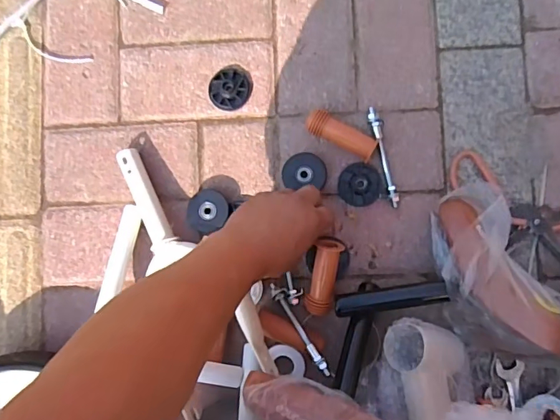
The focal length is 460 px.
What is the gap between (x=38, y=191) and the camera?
569 mm

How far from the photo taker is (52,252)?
0.56 meters

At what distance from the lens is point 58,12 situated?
23.10 inches

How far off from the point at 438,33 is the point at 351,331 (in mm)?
374

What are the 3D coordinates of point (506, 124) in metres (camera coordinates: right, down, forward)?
(0.273, -0.103, 0.558)

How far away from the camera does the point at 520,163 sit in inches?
21.87

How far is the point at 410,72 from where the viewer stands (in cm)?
56.6

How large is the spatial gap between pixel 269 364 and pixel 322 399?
0.08 meters

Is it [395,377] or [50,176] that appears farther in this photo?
[50,176]

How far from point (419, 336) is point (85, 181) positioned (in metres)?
0.43

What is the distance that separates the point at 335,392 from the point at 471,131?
0.34m

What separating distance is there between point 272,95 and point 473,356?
1.291ft

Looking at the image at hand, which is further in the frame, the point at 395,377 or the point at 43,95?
the point at 43,95

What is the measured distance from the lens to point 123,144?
1.865 feet

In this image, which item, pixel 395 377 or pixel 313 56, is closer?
pixel 395 377

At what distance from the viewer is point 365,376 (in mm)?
536

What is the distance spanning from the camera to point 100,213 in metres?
0.57

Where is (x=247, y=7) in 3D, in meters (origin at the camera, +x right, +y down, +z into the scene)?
(-0.041, -0.254, 0.579)

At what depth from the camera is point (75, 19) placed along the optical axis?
0.59m

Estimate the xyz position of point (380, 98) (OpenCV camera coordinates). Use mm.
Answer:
(123, -137, 566)

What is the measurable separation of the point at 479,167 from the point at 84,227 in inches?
19.10
